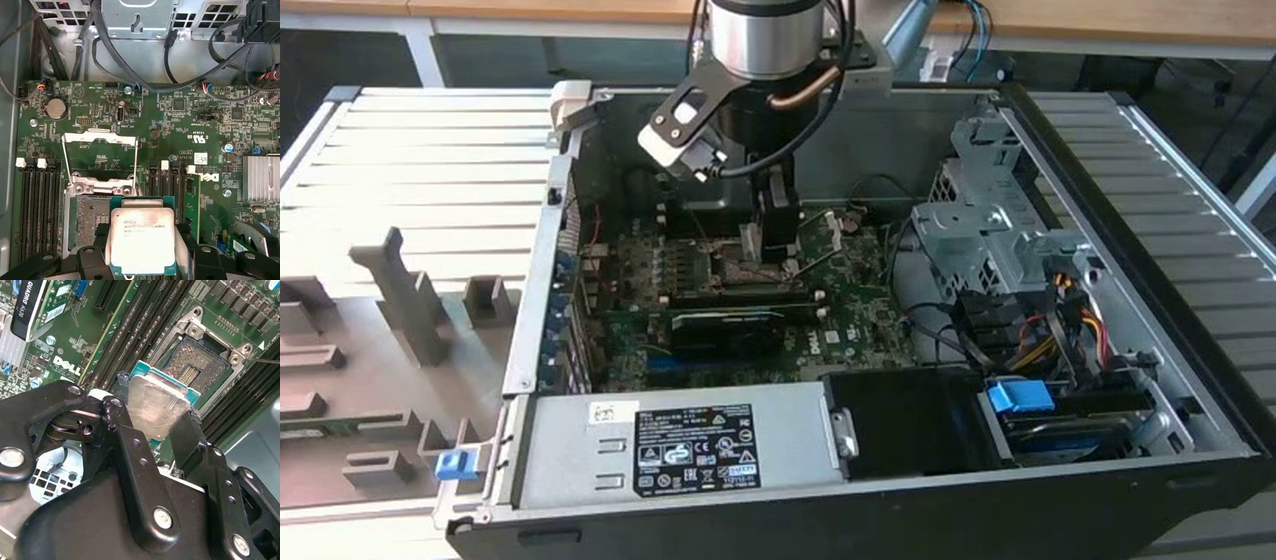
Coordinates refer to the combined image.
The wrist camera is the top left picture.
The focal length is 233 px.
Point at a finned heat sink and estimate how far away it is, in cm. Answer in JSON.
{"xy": [267, 178], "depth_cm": 21.3}
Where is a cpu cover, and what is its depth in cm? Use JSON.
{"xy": [100, 136], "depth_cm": 23.0}
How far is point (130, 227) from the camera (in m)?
0.152
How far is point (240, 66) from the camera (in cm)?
23.3
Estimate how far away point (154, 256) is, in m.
0.150
